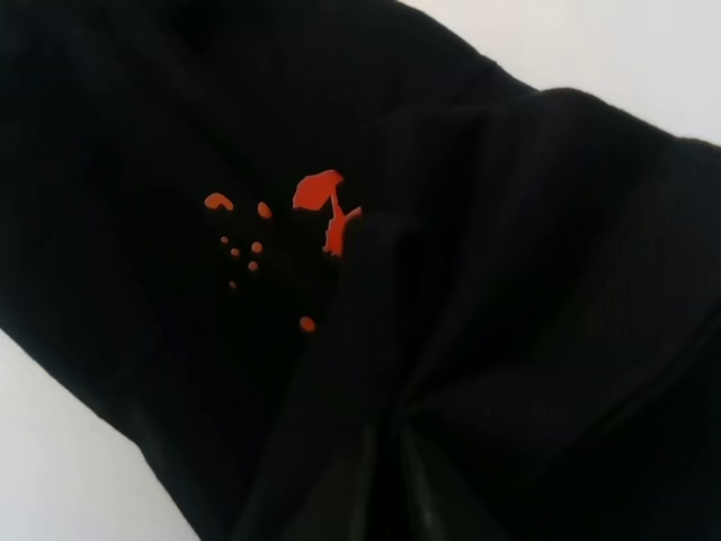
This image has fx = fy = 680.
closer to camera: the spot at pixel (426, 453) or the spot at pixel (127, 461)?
The spot at pixel (426, 453)

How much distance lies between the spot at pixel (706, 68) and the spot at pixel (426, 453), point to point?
Around 0.199 m

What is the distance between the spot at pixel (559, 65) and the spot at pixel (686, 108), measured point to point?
Around 0.045 m

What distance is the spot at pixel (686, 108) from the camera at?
Around 0.234 m

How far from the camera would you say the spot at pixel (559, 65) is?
Around 0.235 m

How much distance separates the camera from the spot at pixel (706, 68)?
Around 0.236 m

